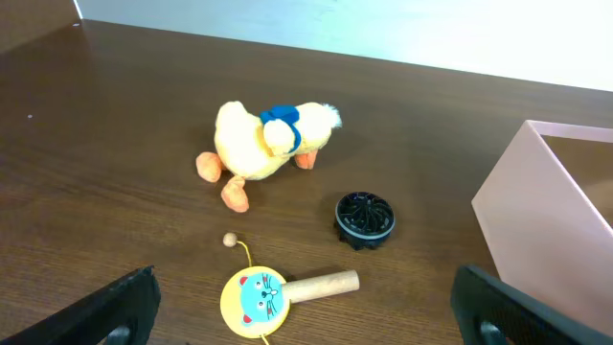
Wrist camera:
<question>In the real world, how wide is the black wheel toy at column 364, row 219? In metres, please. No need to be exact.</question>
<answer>Probably around 0.05 m.</answer>
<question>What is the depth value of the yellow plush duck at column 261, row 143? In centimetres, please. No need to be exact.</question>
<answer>I'd estimate 28 cm.</answer>
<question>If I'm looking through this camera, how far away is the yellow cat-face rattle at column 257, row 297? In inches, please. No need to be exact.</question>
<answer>It's roughly 9 in from the lens.</answer>
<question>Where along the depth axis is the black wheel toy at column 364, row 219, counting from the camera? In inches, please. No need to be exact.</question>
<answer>It's roughly 11 in from the lens.</answer>
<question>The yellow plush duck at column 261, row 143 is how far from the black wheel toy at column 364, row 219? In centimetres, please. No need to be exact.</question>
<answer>Somewhere around 11 cm.</answer>
